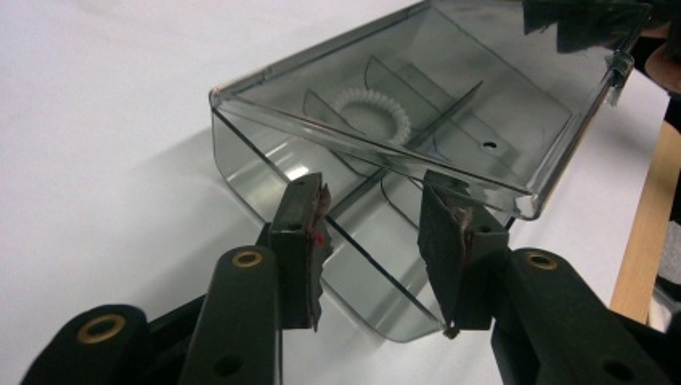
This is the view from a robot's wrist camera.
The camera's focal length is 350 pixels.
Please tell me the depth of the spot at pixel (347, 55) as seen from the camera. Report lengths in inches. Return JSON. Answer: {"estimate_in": 7.8}
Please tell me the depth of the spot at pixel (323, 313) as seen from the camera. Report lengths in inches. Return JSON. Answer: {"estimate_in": 6.0}
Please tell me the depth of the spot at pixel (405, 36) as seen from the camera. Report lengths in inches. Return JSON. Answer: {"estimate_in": 9.4}
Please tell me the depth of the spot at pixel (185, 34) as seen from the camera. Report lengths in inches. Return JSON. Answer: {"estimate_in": 8.8}
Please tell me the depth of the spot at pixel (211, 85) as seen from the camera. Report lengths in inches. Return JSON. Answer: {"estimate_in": 8.1}
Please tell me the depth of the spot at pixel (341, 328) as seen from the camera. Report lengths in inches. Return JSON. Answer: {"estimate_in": 6.0}
